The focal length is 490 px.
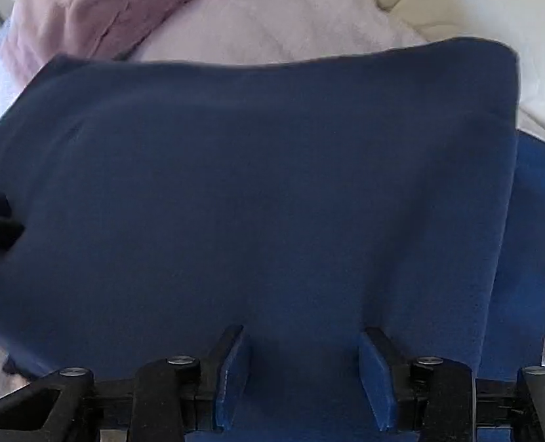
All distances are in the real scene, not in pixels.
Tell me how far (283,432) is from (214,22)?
18.68 inches

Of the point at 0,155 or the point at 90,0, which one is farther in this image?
the point at 90,0

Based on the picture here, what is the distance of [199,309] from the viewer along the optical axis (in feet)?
0.531

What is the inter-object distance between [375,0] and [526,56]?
0.173m

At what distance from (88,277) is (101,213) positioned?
3.1cm

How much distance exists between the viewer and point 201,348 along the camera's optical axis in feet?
0.508

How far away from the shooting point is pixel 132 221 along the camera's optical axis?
19.6cm

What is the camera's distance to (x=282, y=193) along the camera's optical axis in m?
0.176

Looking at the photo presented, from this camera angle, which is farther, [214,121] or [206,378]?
[214,121]

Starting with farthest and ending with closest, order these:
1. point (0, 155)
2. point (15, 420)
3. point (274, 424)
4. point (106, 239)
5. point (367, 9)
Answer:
point (367, 9), point (0, 155), point (106, 239), point (274, 424), point (15, 420)

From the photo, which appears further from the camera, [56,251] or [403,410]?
[56,251]

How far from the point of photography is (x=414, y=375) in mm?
94

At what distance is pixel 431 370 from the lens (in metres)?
0.090

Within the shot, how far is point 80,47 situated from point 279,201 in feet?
1.557

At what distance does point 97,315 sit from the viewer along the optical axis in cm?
17.2

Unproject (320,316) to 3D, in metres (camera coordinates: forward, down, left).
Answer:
(0.150, 0.030, -0.015)

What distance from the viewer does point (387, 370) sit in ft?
0.317

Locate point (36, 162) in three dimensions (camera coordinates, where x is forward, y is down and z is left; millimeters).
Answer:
(254, -33, 134)

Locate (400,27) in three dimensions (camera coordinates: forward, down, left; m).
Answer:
(0.418, -0.180, -0.117)

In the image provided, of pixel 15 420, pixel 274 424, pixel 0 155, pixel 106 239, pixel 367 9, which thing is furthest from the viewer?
pixel 367 9

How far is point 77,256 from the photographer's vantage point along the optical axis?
191mm

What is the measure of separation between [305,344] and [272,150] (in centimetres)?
7.7

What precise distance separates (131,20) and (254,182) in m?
0.448
